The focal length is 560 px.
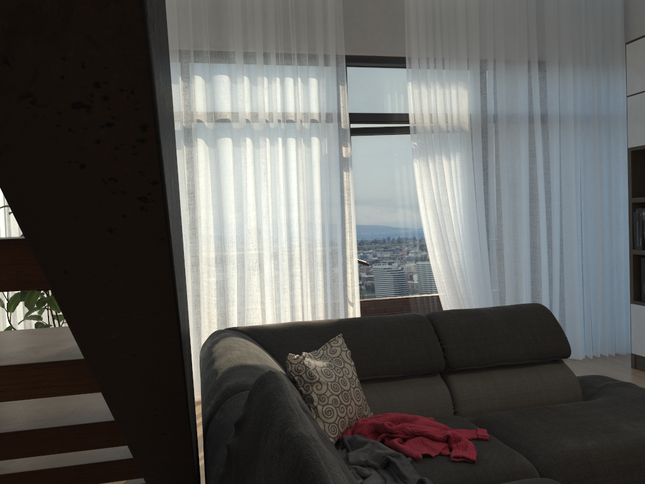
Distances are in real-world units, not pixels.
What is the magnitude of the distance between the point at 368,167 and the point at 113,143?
4.35 meters

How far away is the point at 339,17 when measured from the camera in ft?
13.3

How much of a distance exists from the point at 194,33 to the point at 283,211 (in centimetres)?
141

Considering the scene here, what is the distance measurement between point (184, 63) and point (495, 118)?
240 cm

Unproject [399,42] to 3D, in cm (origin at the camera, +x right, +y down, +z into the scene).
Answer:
(60, -155, 434)

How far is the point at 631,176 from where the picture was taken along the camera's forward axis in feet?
13.9

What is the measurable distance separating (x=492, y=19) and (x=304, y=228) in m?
2.18

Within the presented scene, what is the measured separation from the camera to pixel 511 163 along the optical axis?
14.5 feet

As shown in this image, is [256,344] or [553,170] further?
[553,170]

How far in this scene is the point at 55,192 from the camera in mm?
359

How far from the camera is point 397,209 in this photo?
4.64 meters

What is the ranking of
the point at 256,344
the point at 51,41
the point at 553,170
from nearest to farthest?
the point at 51,41 < the point at 256,344 < the point at 553,170

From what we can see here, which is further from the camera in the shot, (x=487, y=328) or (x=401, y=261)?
(x=401, y=261)

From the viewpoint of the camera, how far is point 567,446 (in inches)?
76.0

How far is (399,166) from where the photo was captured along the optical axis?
4.63 meters

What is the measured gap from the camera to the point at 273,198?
4.00 meters

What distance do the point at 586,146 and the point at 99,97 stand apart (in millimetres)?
4995

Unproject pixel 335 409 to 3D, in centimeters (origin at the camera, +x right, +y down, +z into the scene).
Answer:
(5, 63, 209)

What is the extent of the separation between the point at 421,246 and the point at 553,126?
1423mm

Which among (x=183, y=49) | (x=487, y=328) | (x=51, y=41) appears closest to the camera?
(x=51, y=41)

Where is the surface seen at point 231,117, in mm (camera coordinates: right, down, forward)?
(-644, -881, 3954)

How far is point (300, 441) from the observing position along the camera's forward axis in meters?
0.59

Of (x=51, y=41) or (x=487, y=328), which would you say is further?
(x=487, y=328)
